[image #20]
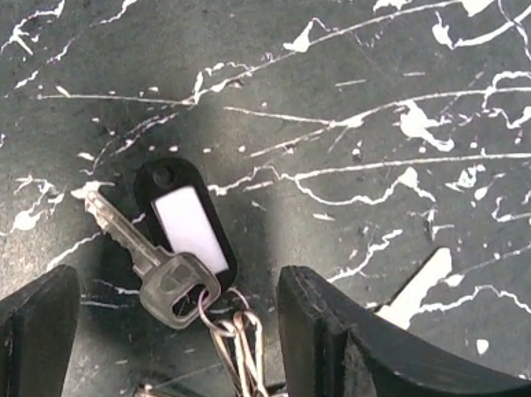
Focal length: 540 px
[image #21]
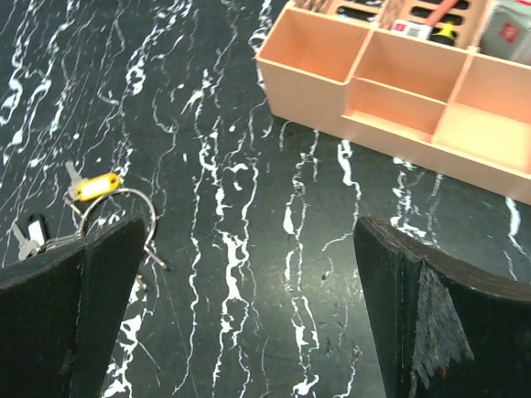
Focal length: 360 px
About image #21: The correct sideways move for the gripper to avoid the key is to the right.
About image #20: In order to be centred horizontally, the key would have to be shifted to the right.
